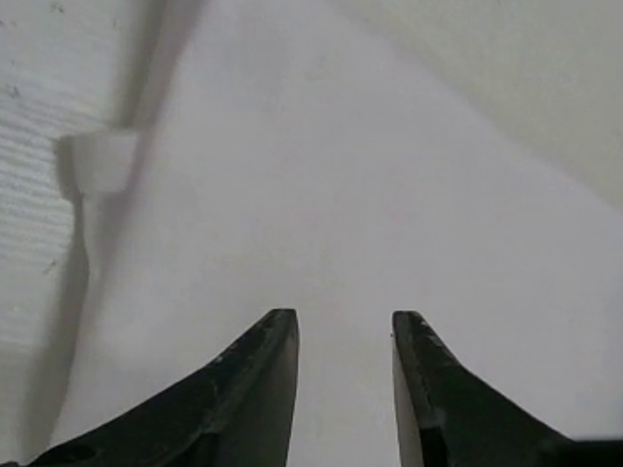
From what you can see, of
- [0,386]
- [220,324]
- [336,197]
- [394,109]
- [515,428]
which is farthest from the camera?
[394,109]

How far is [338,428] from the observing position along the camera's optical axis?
24.9 cm

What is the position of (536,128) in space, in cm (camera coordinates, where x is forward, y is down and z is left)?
(35.3, -5.4, -11.7)

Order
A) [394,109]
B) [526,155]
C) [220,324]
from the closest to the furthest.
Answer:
[220,324], [394,109], [526,155]

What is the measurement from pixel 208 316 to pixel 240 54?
8.4 cm

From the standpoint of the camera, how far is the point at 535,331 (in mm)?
345

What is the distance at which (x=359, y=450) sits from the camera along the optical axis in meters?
0.256

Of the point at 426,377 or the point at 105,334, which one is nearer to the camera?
the point at 426,377

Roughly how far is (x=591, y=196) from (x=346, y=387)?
0.219 m

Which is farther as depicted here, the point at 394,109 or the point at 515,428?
the point at 394,109

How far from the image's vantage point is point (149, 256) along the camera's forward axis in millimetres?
201

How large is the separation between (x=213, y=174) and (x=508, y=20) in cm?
19.5

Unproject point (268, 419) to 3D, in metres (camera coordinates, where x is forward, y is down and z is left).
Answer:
(0.115, 0.031, 0.007)

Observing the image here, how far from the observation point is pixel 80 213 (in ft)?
0.619

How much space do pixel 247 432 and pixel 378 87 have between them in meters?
0.197

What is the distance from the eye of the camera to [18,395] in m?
0.176

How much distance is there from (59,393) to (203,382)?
0.097 meters

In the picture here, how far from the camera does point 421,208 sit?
284mm

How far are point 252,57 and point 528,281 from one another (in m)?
0.188

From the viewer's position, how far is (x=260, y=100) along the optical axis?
9.03 inches

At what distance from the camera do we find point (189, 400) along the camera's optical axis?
9.5 cm

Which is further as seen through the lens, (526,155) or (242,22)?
(526,155)

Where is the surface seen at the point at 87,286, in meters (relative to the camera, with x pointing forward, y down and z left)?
(0.189, 0.014, 0.059)
